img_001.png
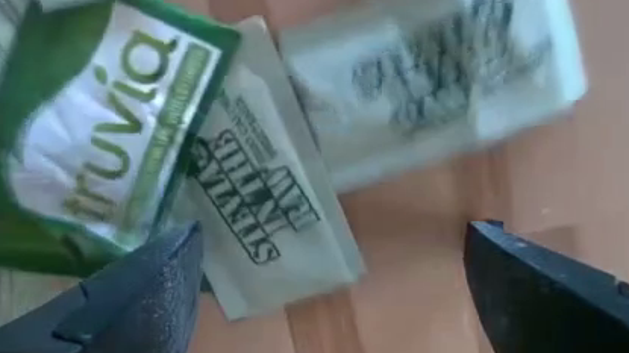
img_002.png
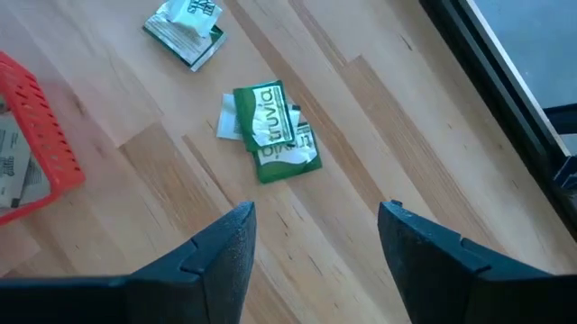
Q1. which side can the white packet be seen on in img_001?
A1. right

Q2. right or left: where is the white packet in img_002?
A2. left

